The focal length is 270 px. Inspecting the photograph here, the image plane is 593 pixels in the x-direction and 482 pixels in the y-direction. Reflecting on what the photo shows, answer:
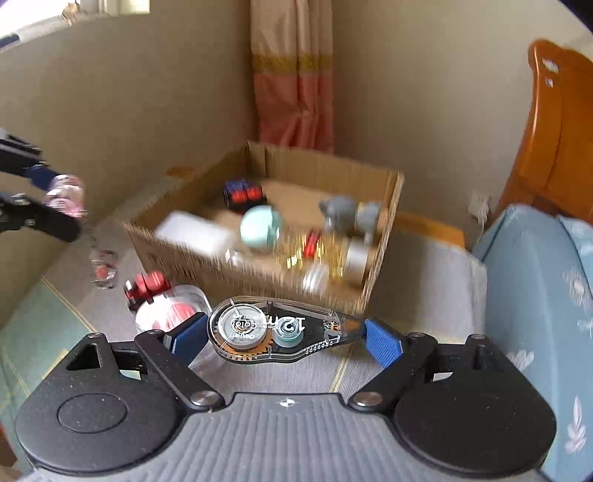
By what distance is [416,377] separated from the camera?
6.6 centimetres

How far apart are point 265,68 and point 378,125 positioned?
501 mm

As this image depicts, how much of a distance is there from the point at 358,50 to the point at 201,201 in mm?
861

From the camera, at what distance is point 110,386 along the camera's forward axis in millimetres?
54

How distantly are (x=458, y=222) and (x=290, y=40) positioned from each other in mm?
964

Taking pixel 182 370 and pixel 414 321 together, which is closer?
pixel 182 370

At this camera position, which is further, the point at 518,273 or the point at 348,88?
the point at 348,88

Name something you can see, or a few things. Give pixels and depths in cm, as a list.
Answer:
- tape dispenser (276, 327): 13.3 cm

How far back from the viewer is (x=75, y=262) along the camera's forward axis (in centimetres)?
32.4

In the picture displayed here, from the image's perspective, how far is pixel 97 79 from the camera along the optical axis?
33.0 centimetres

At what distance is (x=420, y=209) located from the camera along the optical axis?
1079mm

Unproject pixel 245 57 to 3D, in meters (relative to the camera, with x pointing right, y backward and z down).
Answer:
(-0.124, -0.669, -0.590)

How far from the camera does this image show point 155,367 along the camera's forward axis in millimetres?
66

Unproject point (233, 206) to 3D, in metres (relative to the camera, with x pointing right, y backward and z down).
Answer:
(-0.071, -0.359, -0.063)

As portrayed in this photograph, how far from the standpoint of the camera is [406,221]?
0.390 meters

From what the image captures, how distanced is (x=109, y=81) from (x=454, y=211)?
122.9 cm

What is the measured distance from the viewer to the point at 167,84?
1.588 ft
